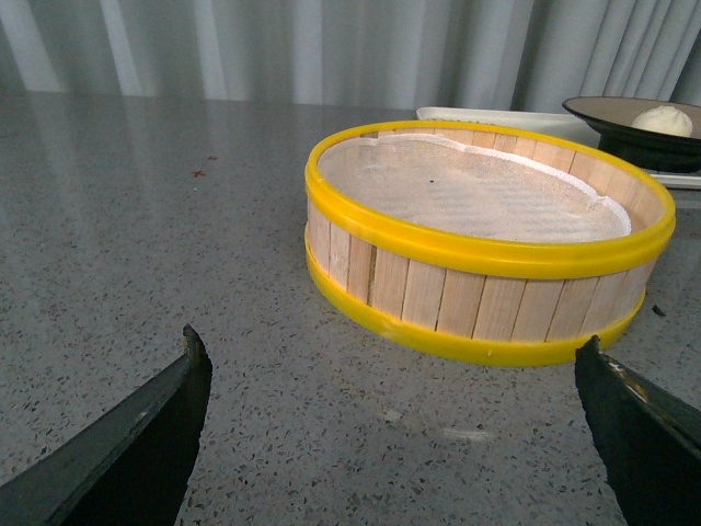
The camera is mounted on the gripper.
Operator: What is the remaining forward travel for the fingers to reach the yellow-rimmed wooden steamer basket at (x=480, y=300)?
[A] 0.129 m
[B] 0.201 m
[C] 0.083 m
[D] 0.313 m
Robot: C
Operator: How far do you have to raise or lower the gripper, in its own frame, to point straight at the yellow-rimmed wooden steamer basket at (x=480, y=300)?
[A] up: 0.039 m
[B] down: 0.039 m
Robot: B
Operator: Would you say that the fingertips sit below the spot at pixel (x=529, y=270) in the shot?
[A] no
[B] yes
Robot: B
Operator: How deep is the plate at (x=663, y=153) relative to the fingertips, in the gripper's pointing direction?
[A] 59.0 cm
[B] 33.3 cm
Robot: B
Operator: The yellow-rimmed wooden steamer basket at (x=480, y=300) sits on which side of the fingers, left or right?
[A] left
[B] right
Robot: B
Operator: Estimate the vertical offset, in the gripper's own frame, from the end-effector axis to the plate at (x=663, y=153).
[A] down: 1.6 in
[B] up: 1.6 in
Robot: A
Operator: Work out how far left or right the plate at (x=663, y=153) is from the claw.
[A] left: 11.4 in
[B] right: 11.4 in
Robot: B
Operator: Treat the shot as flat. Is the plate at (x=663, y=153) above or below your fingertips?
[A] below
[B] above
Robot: B
